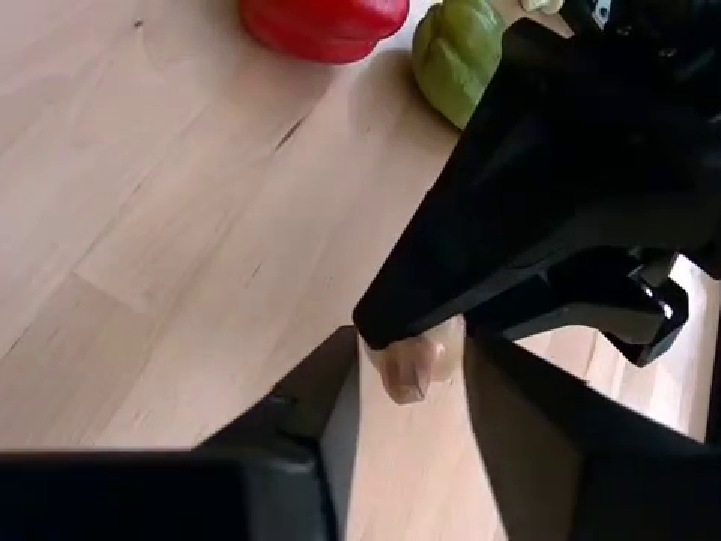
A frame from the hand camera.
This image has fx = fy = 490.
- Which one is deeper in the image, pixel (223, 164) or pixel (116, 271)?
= pixel (223, 164)
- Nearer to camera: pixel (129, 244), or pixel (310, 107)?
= pixel (129, 244)
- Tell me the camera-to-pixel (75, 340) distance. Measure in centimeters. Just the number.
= 20.4
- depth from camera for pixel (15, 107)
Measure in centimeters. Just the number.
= 20.6
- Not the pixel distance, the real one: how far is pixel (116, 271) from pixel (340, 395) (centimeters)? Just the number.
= 17.4
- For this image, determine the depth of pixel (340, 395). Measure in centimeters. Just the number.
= 8.0
